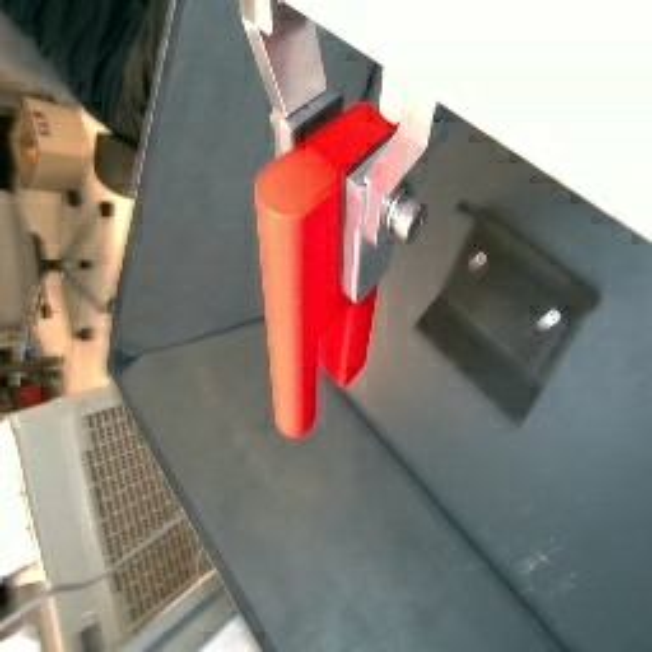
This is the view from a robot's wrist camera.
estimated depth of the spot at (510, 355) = 15.0 in
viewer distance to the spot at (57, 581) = 32.4 in
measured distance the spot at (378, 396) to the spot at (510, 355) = 6.1 in
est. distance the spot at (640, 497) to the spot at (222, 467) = 16.5 in
